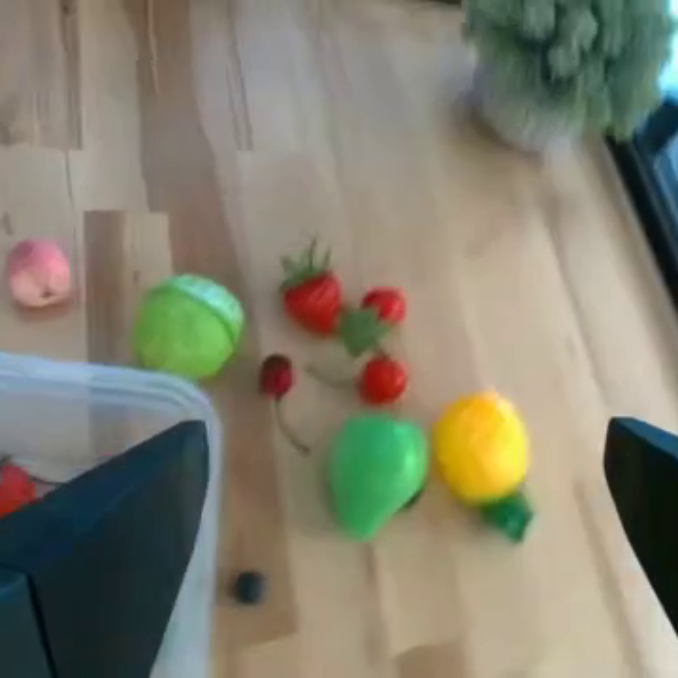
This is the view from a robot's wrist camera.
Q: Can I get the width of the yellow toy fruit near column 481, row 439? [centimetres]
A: Around 5 centimetres across.
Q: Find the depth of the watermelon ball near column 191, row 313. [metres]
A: The camera is 0.29 metres from the watermelon ball near column 191, row 313.
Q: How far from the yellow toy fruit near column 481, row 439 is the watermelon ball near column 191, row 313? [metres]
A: About 0.16 metres.
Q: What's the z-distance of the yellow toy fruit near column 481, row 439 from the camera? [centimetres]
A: The depth is 32 centimetres.
